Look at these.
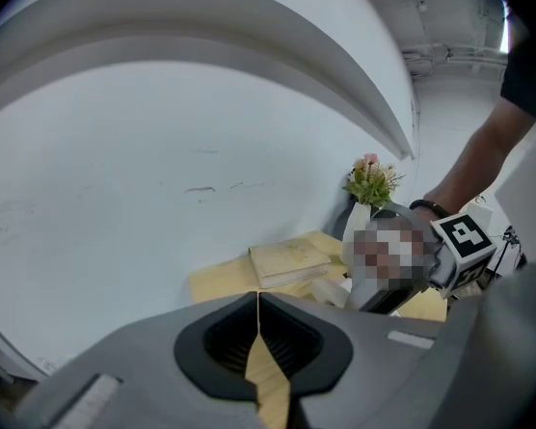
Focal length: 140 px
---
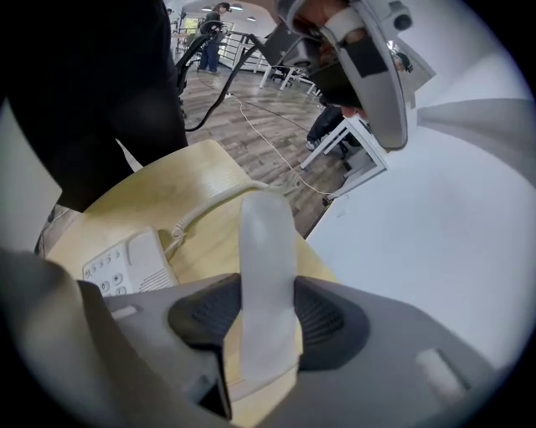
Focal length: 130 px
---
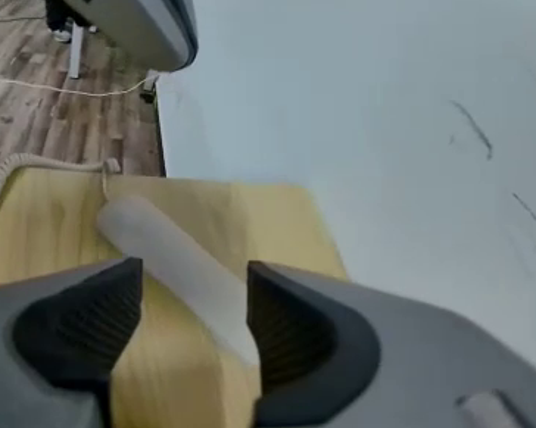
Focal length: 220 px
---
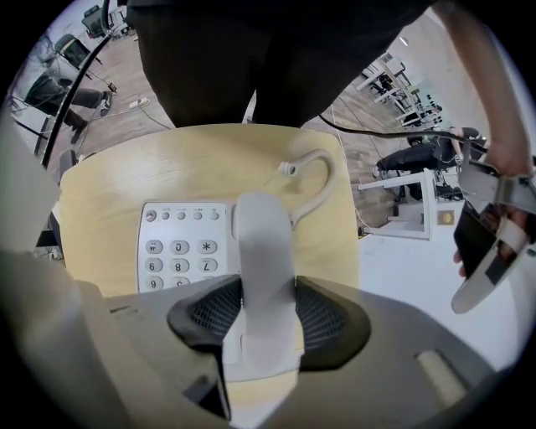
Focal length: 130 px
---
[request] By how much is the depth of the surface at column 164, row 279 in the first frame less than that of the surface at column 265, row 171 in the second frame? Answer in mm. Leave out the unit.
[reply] 816
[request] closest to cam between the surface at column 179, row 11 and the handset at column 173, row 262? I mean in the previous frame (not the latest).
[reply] surface at column 179, row 11
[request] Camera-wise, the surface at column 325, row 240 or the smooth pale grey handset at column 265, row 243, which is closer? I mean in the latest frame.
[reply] smooth pale grey handset at column 265, row 243
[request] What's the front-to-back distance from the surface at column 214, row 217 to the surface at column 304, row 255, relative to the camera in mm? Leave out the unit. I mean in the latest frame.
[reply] 64
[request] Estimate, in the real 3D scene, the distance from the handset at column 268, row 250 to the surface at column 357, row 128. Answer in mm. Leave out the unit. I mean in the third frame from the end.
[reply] 1245
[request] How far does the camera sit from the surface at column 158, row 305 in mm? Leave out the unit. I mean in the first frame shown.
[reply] 348
